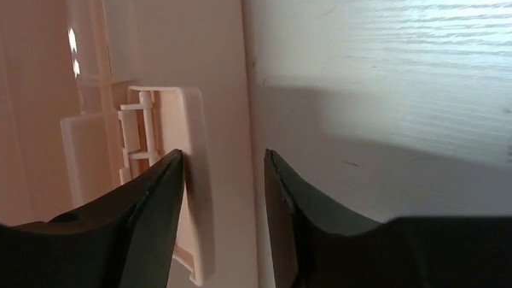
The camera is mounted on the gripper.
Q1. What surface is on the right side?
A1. A pale, shiny, lightly streaked surface

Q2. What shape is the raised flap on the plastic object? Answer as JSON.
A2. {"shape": "rounded rectangle"}

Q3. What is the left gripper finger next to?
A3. The left finger is next to the raised flap on the side of the pinkish plastic object.

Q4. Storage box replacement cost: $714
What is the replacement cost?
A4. $714

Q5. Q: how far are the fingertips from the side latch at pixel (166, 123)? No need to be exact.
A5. ~3 centimeters

